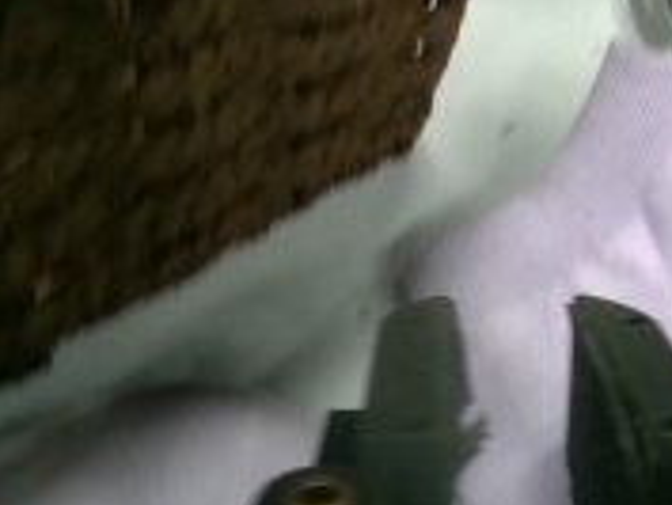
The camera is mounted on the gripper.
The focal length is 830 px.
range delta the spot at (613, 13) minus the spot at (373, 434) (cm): 12.3
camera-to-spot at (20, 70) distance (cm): 9.0
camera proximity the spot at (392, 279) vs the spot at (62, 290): spot at (62, 290)
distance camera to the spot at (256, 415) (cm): 11.0
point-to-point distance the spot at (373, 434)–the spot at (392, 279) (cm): 7.9
